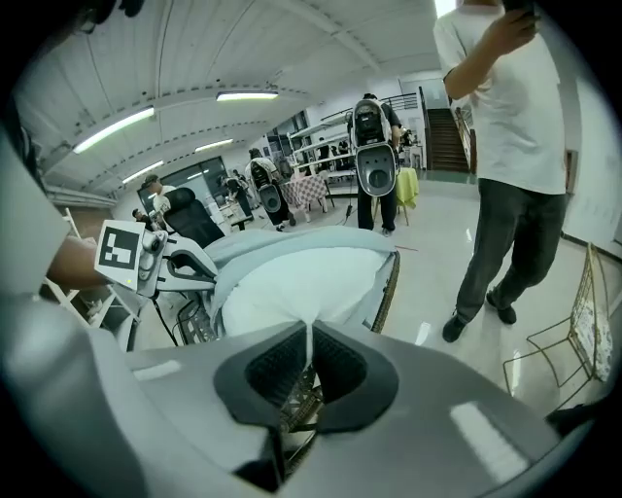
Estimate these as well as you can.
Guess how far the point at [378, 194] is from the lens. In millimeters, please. Approximately 1156mm.
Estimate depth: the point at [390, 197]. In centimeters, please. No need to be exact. 138cm, roughly.
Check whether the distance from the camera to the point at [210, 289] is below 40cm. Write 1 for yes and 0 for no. 1
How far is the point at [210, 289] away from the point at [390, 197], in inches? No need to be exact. The distance is about 65in.
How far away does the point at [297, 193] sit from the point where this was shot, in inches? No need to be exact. About 93in.
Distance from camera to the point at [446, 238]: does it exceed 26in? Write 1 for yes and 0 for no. 1
